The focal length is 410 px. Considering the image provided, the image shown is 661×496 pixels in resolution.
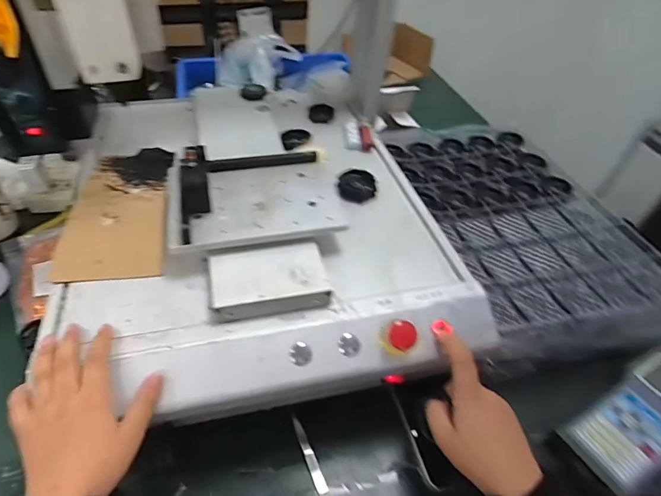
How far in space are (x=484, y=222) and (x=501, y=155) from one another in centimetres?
16.2

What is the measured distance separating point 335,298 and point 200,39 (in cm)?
82.2

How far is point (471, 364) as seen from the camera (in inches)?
16.01

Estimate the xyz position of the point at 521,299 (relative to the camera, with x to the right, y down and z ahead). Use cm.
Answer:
(23.3, 6.3, 53.1)

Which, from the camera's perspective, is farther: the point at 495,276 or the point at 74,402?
the point at 495,276

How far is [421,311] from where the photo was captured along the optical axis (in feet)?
1.455

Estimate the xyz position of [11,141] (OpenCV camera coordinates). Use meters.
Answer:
(-0.465, -0.155, 0.569)

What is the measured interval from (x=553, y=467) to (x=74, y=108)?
77.2cm

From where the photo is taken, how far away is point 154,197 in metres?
0.519

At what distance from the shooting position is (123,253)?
46.0 centimetres

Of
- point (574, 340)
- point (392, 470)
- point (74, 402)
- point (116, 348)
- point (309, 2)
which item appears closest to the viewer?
point (74, 402)

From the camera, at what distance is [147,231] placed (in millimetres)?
481

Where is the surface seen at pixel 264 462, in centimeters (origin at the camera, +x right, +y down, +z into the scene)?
(-7.4, 23.6, 45.1)

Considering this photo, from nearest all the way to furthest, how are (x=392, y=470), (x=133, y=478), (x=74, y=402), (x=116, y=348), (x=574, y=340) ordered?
(x=74, y=402), (x=116, y=348), (x=133, y=478), (x=392, y=470), (x=574, y=340)

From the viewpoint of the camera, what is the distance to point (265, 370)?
393mm

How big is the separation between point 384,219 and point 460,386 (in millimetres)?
224

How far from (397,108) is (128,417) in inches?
32.70

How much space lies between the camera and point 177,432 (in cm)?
45.1

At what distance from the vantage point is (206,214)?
1.512 feet

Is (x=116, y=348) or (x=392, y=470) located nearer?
(x=116, y=348)

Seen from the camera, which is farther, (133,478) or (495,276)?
(495,276)

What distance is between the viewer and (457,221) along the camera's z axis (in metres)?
0.636

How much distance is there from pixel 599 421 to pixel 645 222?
990mm
